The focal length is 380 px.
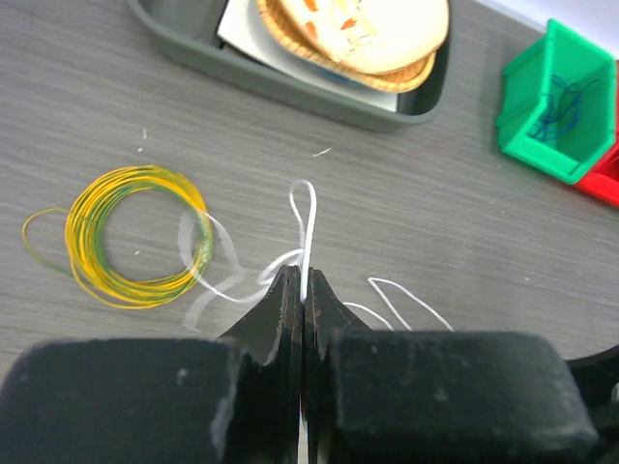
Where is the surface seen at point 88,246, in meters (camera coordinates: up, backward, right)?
(-0.010, -0.325, -0.191)

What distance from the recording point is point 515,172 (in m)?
0.515

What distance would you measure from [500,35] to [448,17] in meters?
0.184

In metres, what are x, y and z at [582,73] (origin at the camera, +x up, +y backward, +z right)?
(0.229, -0.536, 0.389)

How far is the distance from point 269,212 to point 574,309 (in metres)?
0.421

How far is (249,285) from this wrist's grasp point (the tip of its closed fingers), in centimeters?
23.1

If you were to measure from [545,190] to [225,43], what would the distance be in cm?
45.7

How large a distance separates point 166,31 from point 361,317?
33.1cm

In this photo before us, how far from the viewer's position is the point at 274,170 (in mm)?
405

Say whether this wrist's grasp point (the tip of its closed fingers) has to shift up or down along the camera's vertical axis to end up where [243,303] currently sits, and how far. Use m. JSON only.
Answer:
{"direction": "down", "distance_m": 0.048}

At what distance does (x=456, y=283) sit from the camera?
44.5 centimetres

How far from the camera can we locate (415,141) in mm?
473

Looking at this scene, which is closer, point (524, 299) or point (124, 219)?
point (124, 219)

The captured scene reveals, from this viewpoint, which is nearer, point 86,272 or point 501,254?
point 86,272

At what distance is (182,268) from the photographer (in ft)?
1.161

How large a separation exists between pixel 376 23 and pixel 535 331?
15.99 inches

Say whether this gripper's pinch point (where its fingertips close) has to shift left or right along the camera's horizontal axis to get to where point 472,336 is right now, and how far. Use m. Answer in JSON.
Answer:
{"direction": "right", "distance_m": 0.019}

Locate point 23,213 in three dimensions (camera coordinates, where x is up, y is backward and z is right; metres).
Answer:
(0.018, -0.324, -0.247)

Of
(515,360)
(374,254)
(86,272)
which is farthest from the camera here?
(374,254)

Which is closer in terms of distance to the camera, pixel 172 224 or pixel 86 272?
pixel 86 272

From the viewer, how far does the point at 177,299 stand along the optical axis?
0.347 m

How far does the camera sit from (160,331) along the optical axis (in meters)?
0.337

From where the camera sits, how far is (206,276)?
1.181ft

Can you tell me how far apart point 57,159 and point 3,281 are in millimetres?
114

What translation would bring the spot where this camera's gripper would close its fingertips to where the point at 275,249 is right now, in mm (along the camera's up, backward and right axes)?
(2, -237, -32)

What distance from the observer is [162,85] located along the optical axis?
388mm

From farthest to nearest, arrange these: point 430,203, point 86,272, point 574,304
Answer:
point 574,304 > point 430,203 > point 86,272
